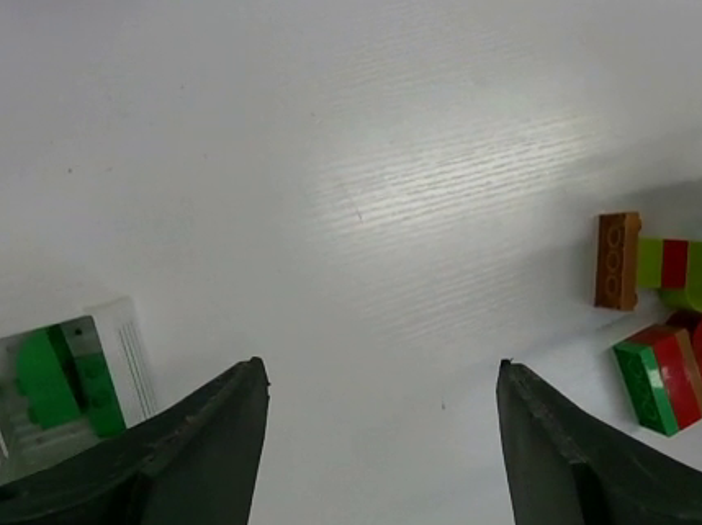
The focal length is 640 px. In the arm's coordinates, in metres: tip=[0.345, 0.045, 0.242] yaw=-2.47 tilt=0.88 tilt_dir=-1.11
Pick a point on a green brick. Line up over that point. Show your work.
Green brick: pixel (652, 247)
Where the gripper would land: (297, 324)
Offset right in the picture ≈ 0.222 m
Offset up in the picture ≈ 0.046 m
Picture right, in the arm's axes = (cos(yaw), sin(yaw)) = (cos(-2.47), sin(-2.47)) = (-0.783, -0.622)
Picture up, in the arm's axes = (-sin(yaw), cos(yaw)) = (0.622, -0.783)
Move = offset right × picture right + offset up × picture up = 0.222 × (-0.783, -0.622) + 0.046 × (0.622, -0.783) = (-0.145, -0.174) m
New position = tip + move = (0.345, 0.045) + (-0.145, -0.174) = (0.200, -0.129) m
Length of the move = √((-0.145)² + (-0.174)²) = 0.226 m
Lined up already (within 0.02 m)? 0.226 ≥ 0.02, so no
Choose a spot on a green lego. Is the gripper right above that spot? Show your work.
Green lego: pixel (637, 362)
Where the gripper would land: (297, 324)
Offset right in the picture ≈ 0.220 m
Offset up in the picture ≈ -0.028 m
Picture right, in the arm's axes = (cos(yaw), sin(yaw)) = (cos(-2.47), sin(-2.47)) = (-0.783, -0.622)
Picture up, in the arm's axes = (-sin(yaw), cos(yaw)) = (0.622, -0.783)
Move = offset right × picture right + offset up × picture up = 0.220 × (-0.783, -0.622) + (-0.028) × (0.622, -0.783) = (-0.190, -0.115) m
New position = tip + move = (0.345, 0.045) + (-0.190, -0.115) = (0.155, -0.070) m
Length of the move = √((-0.190)² + (-0.115)²) = 0.222 m
Lined up (within 0.02 m)? 0.222 ≥ 0.02, so no
